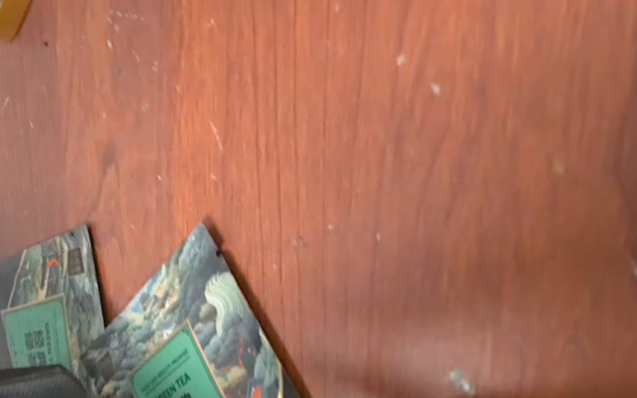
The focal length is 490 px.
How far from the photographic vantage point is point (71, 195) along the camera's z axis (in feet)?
0.571

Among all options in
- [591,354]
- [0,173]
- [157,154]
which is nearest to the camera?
[591,354]

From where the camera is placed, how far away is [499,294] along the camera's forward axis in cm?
10.3

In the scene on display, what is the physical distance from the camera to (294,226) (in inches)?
4.97

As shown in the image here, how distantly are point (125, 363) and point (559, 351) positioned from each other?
0.429 ft

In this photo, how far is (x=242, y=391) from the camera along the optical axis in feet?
0.438

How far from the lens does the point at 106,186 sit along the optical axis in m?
0.163

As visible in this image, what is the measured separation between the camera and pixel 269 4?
129mm

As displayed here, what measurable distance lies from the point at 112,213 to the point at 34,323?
2.68 inches

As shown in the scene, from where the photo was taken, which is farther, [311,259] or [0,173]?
[0,173]

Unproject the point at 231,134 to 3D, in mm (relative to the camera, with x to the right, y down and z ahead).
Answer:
(-25, -16, 136)

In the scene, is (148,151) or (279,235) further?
(148,151)

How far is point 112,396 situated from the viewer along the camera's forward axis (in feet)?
0.537

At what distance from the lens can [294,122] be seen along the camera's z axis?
0.126 metres

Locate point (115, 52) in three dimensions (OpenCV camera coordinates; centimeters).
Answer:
(-6.6, -4.3, 15.8)

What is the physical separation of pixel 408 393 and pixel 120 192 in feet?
0.356

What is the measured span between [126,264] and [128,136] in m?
0.039

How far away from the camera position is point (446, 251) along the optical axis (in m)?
0.108

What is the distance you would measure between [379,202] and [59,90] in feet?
0.419

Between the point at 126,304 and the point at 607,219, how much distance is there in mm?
137

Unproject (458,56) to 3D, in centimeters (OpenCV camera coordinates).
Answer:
(2.6, -2.5, 10.7)

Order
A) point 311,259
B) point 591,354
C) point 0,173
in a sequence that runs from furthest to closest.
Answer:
point 0,173
point 311,259
point 591,354

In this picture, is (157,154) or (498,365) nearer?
(498,365)
